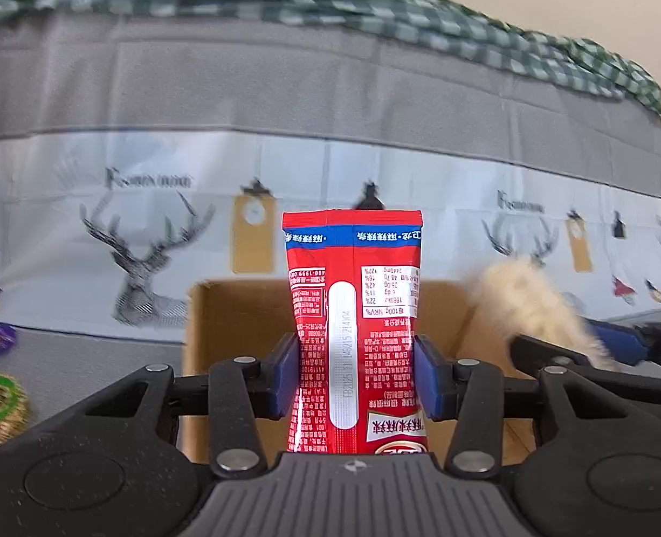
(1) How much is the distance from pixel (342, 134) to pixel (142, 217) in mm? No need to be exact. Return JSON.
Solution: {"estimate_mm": 299}
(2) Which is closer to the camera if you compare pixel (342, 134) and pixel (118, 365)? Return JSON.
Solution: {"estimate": "pixel (118, 365)"}
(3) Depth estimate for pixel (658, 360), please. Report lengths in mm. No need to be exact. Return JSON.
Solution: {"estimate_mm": 142}
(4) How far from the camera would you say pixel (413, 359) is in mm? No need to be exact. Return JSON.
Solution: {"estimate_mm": 142}
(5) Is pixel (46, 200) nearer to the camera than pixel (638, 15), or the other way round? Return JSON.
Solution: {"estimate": "pixel (46, 200)"}
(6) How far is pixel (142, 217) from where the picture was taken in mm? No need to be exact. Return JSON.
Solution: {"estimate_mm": 480}
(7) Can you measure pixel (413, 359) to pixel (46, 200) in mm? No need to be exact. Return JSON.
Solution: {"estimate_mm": 530}
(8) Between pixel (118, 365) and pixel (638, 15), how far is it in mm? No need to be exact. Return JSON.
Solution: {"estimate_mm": 1502}
